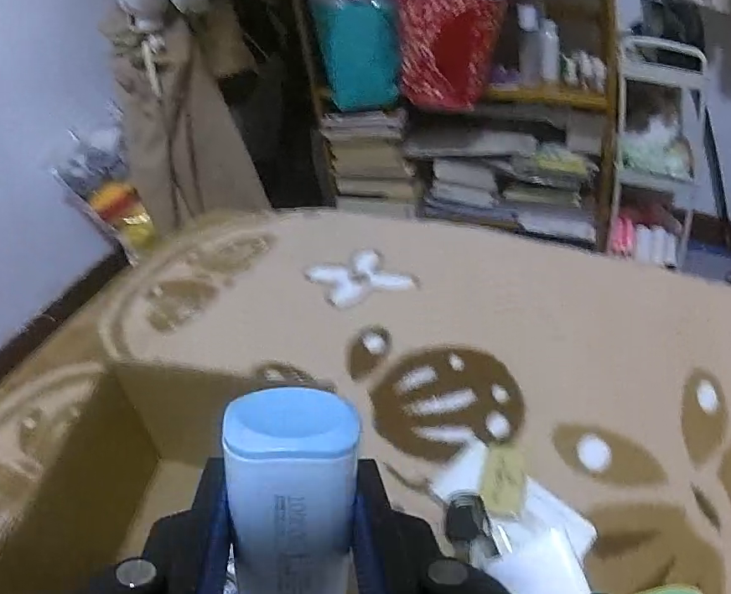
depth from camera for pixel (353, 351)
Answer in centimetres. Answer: 42.6 cm.
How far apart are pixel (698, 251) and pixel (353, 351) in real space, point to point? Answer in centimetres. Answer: 123.6 cm.
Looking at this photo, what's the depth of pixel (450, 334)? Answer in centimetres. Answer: 43.5 cm.
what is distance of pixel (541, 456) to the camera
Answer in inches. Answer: 13.2 in.
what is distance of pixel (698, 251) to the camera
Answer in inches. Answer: 47.7 in.
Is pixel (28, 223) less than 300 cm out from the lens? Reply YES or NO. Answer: YES.
